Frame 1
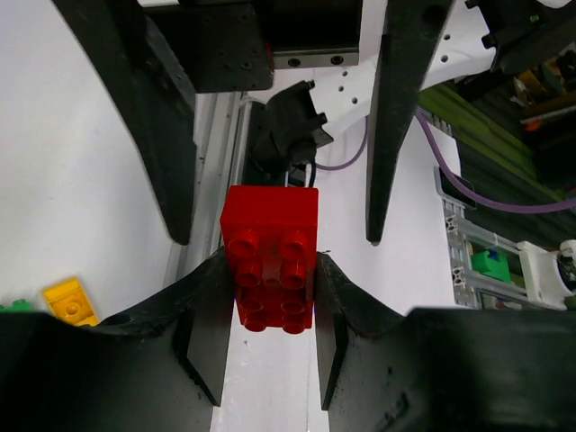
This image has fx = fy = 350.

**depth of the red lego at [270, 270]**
Measured from the camera, the red lego at [270, 270] is 128 mm away.

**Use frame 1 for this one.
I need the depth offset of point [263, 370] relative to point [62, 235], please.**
The depth of point [263, 370] minus the depth of point [62, 235] comes out to 70 mm.

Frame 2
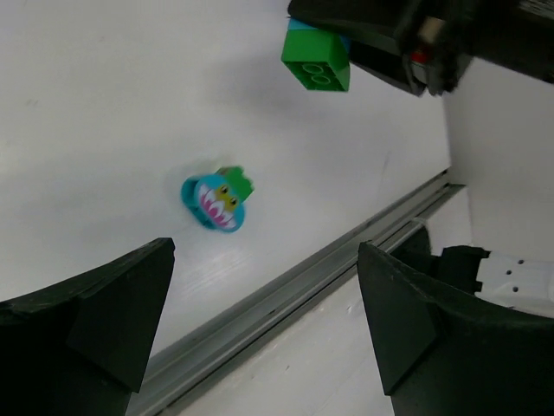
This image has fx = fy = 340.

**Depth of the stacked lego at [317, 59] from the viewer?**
In camera coordinates, the stacked lego at [317, 59] has a depth of 197 mm.

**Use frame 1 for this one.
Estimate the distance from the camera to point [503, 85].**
Along the camera's viewing axis, point [503, 85] is 3851 mm out.

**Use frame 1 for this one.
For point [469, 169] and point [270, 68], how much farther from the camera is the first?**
Relative to point [270, 68], point [469, 169] is further back by 2617 mm.

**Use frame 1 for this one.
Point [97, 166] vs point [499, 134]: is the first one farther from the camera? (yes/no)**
No

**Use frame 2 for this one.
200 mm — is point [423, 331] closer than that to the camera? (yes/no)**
Yes

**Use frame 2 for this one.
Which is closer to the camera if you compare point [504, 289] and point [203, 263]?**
Looking at point [504, 289] and point [203, 263], what sits nearer the lens is point [203, 263].

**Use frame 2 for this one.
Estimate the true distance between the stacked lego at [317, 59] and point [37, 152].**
The straight-line distance between the stacked lego at [317, 59] and point [37, 152] is 219 mm.

